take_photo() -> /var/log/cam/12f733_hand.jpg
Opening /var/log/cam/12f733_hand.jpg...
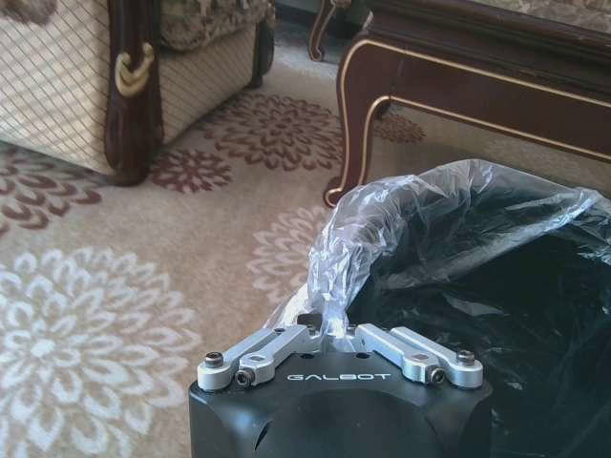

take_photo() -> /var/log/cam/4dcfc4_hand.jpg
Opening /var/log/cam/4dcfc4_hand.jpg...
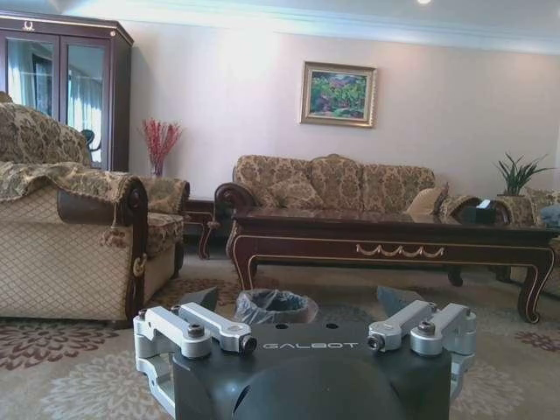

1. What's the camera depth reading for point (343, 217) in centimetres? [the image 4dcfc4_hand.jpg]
176.0
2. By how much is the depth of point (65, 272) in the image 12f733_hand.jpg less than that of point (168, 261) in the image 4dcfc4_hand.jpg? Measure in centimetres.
138.5
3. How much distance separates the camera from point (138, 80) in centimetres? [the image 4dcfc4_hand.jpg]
356.9
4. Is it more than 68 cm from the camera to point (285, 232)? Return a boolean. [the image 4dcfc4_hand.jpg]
True
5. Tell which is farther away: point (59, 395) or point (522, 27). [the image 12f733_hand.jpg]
point (522, 27)
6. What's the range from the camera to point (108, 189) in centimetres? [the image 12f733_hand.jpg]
88.7
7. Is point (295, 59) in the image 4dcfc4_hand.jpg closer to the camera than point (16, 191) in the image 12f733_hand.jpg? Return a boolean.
False
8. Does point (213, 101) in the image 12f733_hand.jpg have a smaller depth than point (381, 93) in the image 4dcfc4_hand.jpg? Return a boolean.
True
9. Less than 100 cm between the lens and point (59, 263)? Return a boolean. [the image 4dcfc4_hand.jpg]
False
